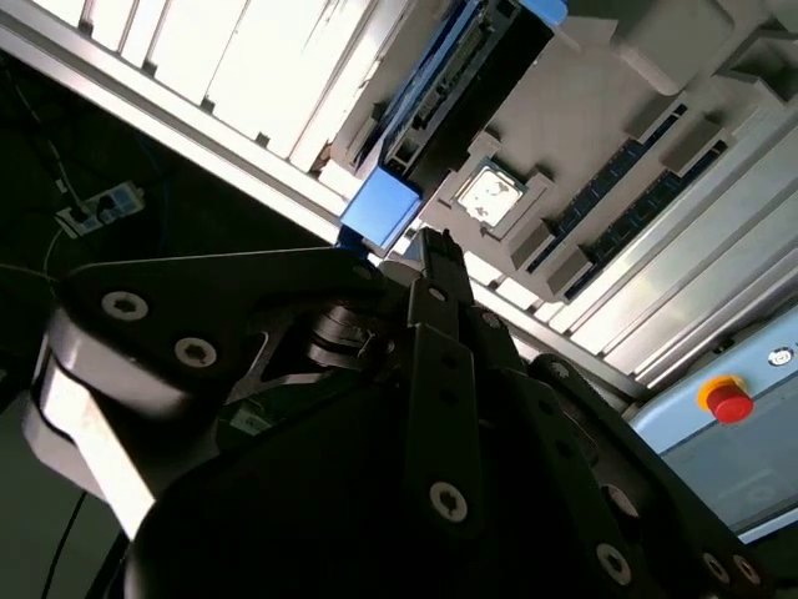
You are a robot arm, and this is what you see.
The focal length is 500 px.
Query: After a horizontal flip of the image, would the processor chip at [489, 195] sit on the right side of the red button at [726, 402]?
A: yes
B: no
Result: A
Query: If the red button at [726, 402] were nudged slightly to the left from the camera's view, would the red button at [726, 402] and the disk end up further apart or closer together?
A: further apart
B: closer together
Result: B
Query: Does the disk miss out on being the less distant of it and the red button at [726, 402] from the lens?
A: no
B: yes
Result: A
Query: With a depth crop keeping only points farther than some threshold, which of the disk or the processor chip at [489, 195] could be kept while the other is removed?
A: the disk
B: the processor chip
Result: B
